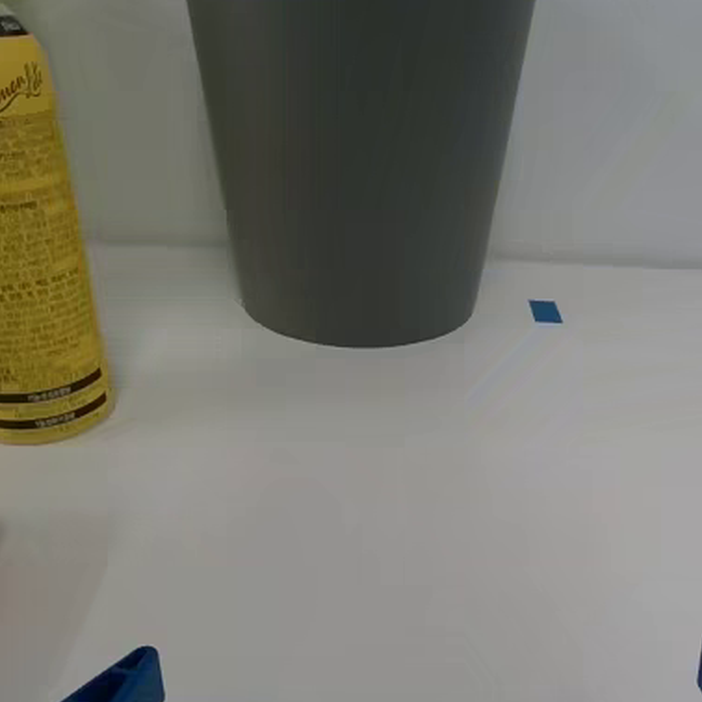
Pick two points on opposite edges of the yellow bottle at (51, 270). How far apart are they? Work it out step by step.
True size ≈ 15.0 cm
Edge pixels: (51, 80), (51, 441)
Size in pixels = 441 - 80 = 361 px
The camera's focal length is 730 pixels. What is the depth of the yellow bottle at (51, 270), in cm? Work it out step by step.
Depth = focal length · true size / size in pixels = 730 · 15.0 / 361 = 30.3 cm
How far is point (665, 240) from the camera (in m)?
0.600
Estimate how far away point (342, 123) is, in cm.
36.2
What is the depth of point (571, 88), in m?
0.529
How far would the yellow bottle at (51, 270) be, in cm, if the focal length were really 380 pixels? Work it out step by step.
Depth = focal length · true size / size in pixels = 380 · 15.0 / 361 = 15.8 cm
